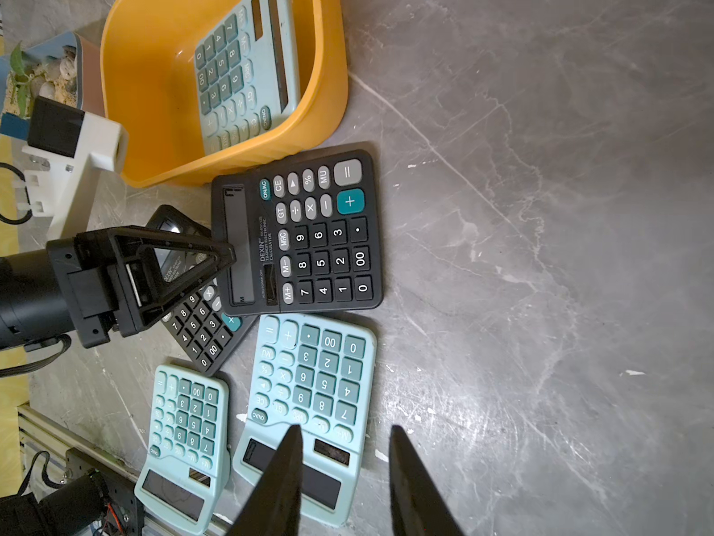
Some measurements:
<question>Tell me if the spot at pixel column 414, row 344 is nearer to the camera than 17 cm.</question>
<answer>No</answer>
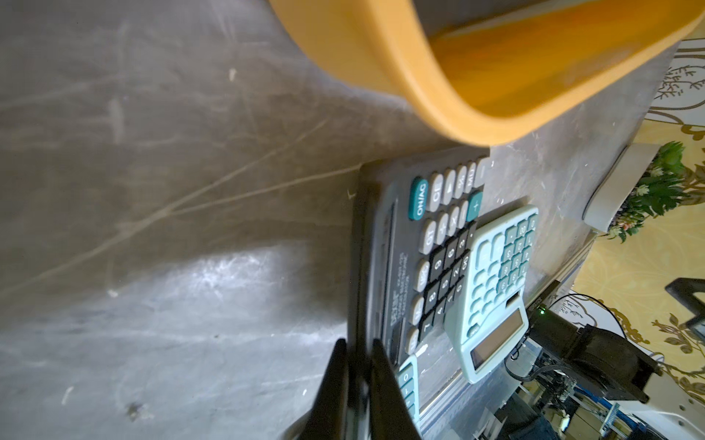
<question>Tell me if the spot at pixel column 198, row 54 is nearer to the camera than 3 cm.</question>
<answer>No</answer>
